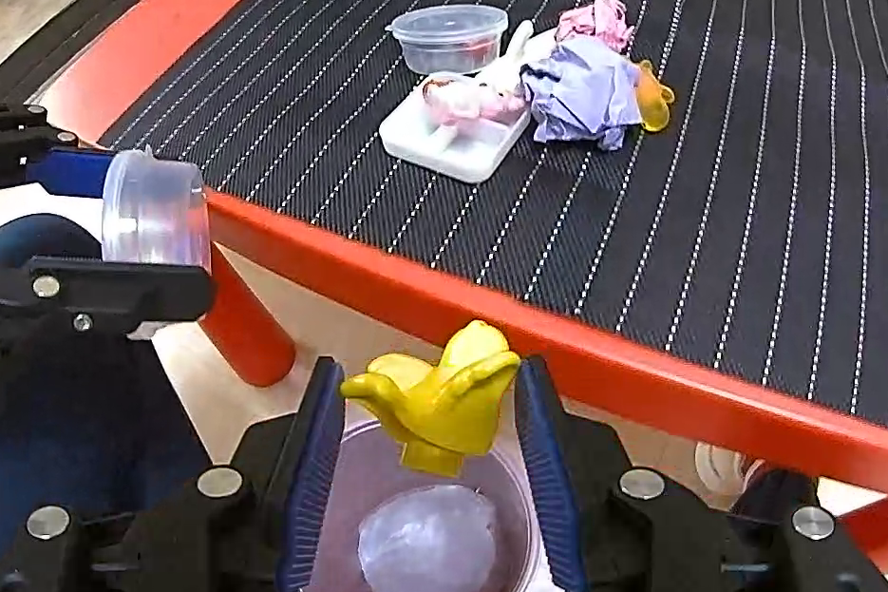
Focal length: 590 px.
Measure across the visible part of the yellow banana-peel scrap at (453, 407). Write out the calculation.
Actual size ≈ 2.6 cm
Edges: (419, 358), (486, 453)
Size in pixels = √((486 − 419)² + (453 − 358)²) = 116 px
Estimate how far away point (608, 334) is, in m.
0.206
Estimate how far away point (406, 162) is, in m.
0.271
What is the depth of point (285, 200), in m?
0.268
